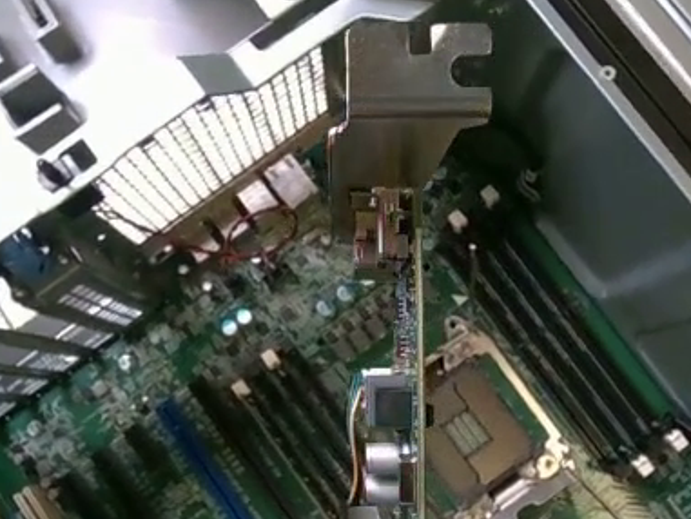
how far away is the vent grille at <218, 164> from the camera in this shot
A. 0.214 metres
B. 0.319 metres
B. 0.319 metres

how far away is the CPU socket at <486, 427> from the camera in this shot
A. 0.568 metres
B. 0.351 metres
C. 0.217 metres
B. 0.351 metres

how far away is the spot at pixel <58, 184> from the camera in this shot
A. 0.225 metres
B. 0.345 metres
A. 0.225 metres

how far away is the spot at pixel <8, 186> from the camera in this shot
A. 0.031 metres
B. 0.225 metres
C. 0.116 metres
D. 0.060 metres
B. 0.225 metres

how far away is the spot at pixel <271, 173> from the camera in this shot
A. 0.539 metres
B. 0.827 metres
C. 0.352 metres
C. 0.352 metres

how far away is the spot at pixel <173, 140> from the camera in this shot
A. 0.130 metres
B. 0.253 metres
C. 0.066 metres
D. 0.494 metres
B. 0.253 metres

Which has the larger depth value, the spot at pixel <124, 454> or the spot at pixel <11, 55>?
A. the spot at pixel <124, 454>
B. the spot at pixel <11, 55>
B. the spot at pixel <11, 55>

